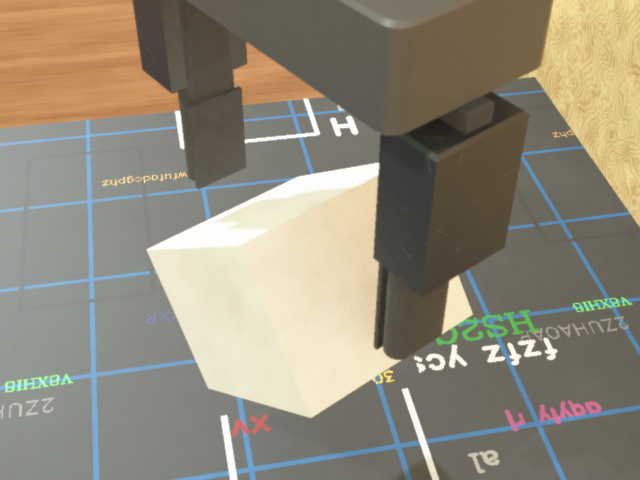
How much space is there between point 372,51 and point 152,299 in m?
0.257

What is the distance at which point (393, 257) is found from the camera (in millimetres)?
232

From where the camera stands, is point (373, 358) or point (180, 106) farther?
point (180, 106)

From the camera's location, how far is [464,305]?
0.299m

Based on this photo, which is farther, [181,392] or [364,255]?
[181,392]

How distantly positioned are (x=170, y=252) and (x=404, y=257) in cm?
10.6

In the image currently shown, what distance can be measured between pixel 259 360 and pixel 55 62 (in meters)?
0.677

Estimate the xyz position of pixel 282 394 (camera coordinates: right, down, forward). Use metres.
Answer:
(-0.011, 0.047, 0.280)

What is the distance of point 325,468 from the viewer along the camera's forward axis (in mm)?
353

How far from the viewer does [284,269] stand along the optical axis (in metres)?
0.266

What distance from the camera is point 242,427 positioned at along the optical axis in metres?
0.366

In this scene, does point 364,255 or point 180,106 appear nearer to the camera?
point 364,255

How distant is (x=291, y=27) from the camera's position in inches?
8.06

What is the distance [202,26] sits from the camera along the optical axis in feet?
0.950

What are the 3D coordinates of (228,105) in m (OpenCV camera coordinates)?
(-0.031, -0.046, 0.312)

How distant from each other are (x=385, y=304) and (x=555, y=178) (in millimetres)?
260

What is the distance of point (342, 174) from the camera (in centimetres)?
31.5
